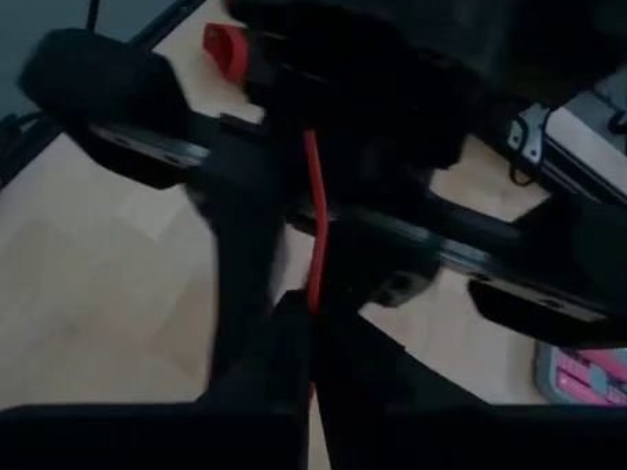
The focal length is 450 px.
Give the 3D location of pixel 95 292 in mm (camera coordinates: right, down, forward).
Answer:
(-167, 44, 325)

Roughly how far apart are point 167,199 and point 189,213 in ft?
0.07

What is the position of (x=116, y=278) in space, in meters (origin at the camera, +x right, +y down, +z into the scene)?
(-0.155, 0.034, 0.336)

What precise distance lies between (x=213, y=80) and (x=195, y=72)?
20 mm

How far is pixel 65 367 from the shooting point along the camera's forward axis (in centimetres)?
29.8

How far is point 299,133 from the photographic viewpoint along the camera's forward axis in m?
0.12

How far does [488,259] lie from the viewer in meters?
0.13

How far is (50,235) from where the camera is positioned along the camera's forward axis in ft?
1.07

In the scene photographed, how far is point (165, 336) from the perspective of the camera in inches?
13.28

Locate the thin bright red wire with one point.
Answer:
(321, 234)

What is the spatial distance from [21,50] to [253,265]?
55.90 inches

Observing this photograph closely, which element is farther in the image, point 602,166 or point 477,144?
point 602,166

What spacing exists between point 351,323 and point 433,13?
2.16 inches

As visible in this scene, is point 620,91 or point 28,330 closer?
point 28,330

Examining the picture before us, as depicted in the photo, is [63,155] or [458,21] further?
[63,155]

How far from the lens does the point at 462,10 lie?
0.239ft

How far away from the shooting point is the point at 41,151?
34.5cm

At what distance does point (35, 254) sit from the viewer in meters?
0.32
